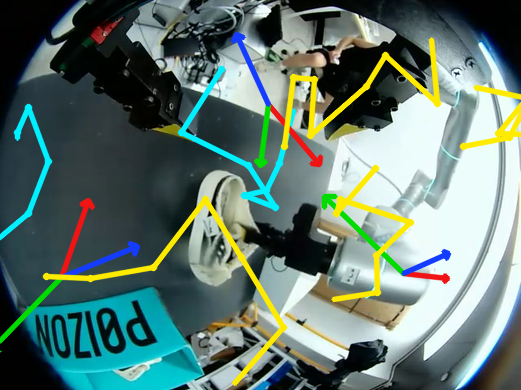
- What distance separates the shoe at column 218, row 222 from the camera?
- 28 cm
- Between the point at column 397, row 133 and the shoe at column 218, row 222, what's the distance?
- 169 cm
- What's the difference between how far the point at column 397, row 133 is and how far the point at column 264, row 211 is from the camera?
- 64 cm
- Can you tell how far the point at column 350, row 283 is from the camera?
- 21 cm
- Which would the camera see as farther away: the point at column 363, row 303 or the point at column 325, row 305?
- the point at column 325, row 305
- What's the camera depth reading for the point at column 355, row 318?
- 134 cm
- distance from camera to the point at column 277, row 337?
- 174 cm
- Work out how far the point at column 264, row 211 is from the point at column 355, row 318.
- 188 cm
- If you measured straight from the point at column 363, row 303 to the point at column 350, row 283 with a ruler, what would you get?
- 165 cm
